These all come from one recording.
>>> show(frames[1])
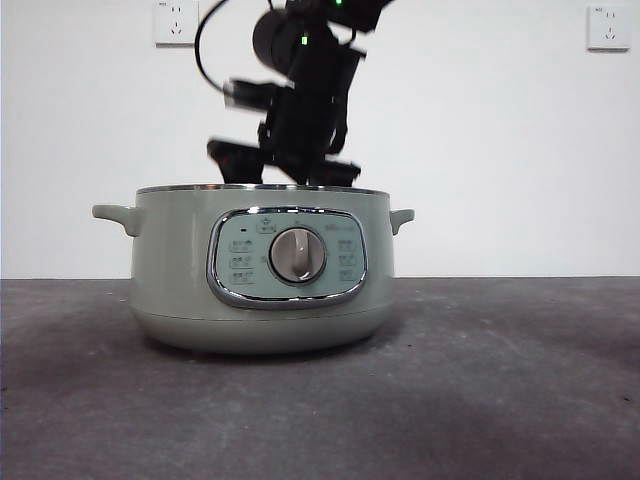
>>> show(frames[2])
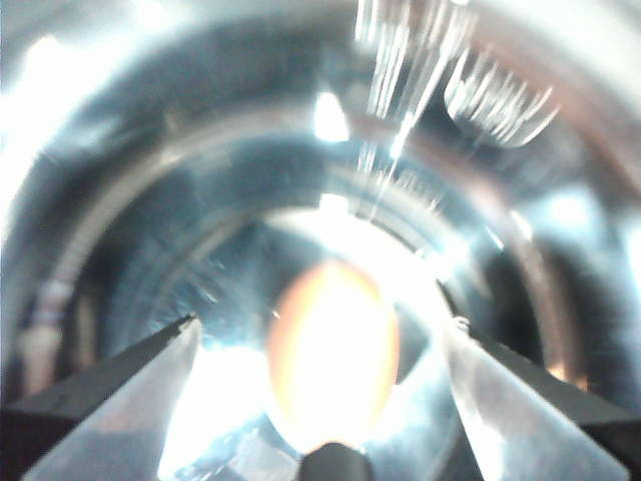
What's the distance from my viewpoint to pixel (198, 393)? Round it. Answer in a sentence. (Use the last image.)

Seen from the camera, pixel (198, 393) lies at a depth of 0.19 metres.

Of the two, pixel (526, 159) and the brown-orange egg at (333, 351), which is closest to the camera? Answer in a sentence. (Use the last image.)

Pixel (526, 159) and the brown-orange egg at (333, 351) differ in depth, and the closer of them is pixel (526, 159).

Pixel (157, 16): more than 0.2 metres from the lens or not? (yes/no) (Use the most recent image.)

no

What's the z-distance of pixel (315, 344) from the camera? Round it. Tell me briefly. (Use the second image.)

From the lens, pixel (315, 344) is about 0.19 metres away.

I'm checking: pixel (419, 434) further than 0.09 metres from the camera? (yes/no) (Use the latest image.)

yes

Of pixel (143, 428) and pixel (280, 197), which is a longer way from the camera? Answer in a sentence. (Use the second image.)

Comparing pixel (280, 197) and pixel (143, 428), the more distant object is pixel (280, 197).

